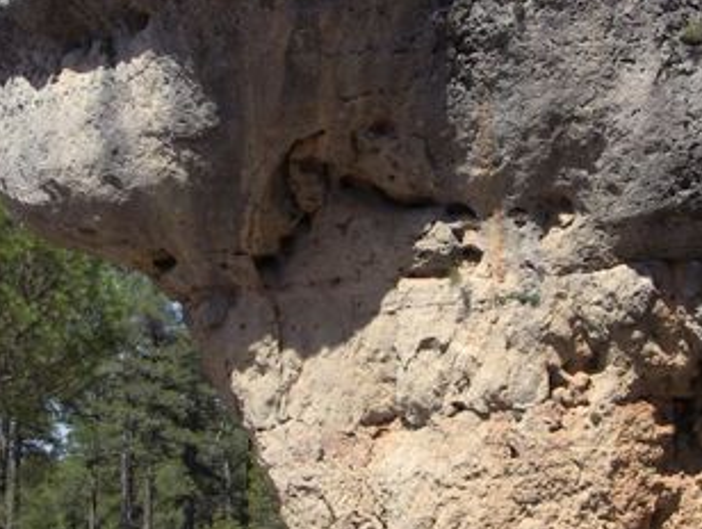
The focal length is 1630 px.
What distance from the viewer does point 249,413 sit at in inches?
636

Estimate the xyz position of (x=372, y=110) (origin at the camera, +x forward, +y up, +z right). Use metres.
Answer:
(14.75, 1.39, 0.20)

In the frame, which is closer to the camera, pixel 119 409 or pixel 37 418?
pixel 37 418

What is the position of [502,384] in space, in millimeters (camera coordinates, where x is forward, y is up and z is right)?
(14464, -1068, 1354)

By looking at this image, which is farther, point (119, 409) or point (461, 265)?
point (119, 409)

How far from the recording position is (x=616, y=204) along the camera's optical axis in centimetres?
1422

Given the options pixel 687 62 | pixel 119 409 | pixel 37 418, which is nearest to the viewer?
pixel 687 62

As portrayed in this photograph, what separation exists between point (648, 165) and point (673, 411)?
8.57 feet

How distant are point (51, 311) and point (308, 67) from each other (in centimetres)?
1596

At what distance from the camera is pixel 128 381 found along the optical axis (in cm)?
4735

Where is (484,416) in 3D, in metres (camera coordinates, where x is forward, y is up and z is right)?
(14.53, -1.36, 1.20)

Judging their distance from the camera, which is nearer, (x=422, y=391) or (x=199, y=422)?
(x=422, y=391)

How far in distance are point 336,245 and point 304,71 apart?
2070mm

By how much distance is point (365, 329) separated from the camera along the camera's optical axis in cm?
1546

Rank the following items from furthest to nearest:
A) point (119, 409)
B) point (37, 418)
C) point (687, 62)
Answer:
point (119, 409)
point (37, 418)
point (687, 62)

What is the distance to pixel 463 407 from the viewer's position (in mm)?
14648

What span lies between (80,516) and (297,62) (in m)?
46.8

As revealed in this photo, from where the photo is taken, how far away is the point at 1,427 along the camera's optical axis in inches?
1695

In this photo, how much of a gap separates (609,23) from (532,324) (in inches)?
108

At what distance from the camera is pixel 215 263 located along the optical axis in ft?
52.5

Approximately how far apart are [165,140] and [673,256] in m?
4.70

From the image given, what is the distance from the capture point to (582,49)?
1401cm

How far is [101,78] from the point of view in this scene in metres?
14.9
